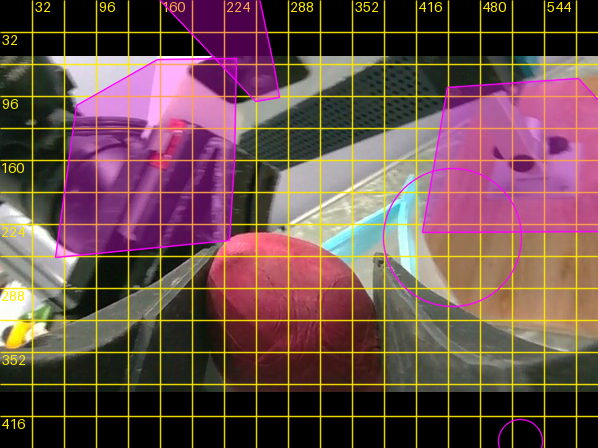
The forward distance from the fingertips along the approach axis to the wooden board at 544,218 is 8.8in.
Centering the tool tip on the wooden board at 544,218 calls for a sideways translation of 10.3in to the right.
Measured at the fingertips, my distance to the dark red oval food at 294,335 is 1.4in.
